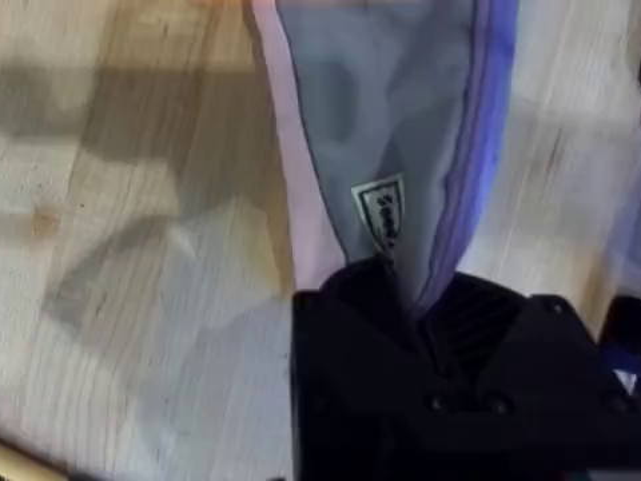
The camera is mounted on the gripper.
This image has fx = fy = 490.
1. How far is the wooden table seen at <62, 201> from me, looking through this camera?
roughly 198 millimetres
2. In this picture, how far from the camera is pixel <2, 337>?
roughly 195 millimetres
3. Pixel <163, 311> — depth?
roughly 218 millimetres
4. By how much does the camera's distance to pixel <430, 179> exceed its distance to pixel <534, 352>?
roughly 29 millimetres
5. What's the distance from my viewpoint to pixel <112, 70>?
roughly 200 millimetres
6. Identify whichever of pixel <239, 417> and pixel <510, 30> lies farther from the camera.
pixel <239, 417>
